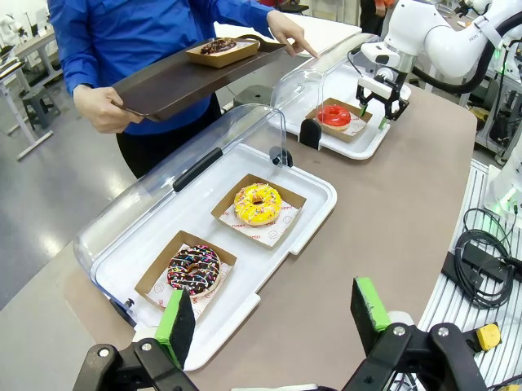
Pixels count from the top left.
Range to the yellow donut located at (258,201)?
22.9 in.
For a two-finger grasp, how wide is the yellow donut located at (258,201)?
3.5 in.
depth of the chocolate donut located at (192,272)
18.6 in.
